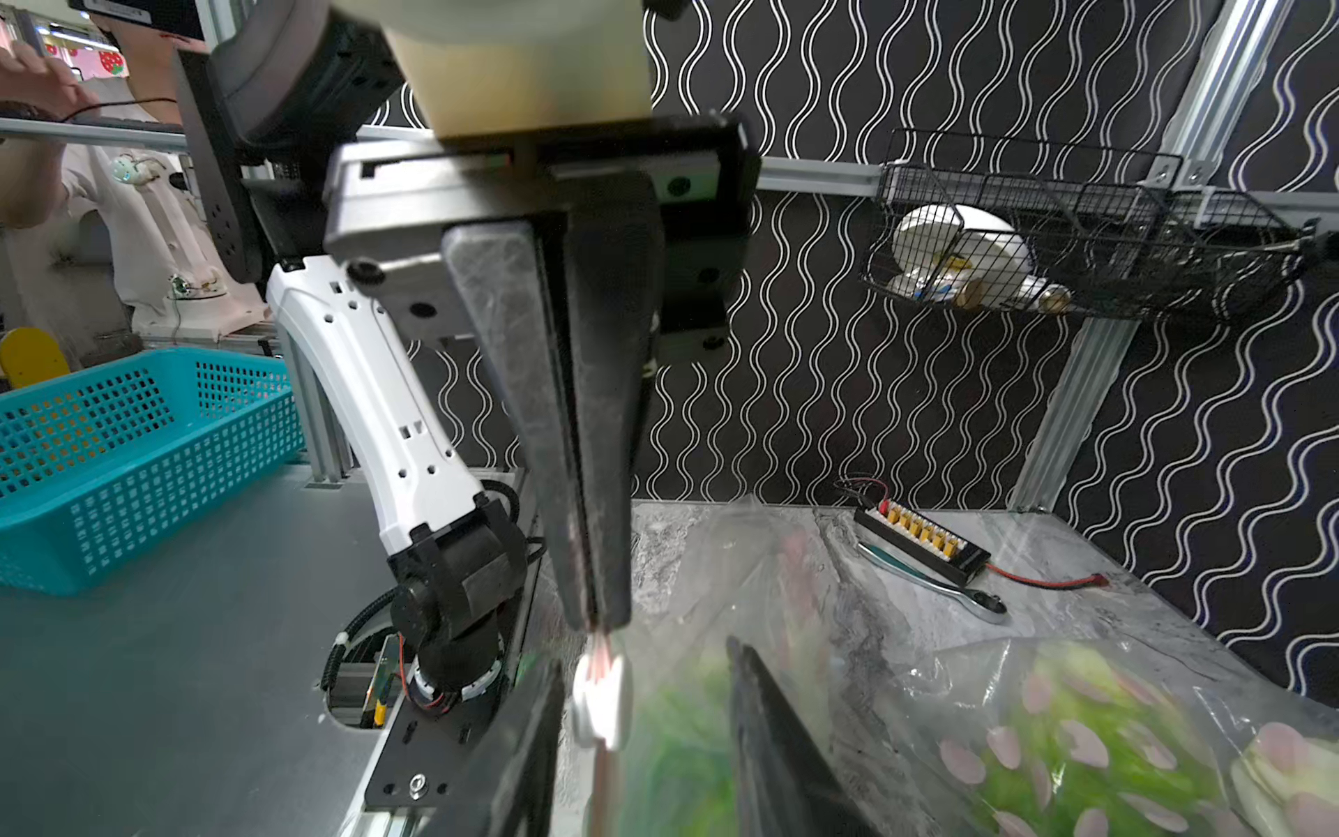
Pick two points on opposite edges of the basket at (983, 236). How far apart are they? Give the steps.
Actual size ≈ 19.0 cm
Edges: (1081, 313), (1098, 147)
Apparent size = √((1098 - 1081)² + (313 - 147)²) = 167 px
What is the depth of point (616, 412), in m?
0.097
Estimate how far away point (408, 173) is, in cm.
10.3
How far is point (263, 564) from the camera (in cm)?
48.5
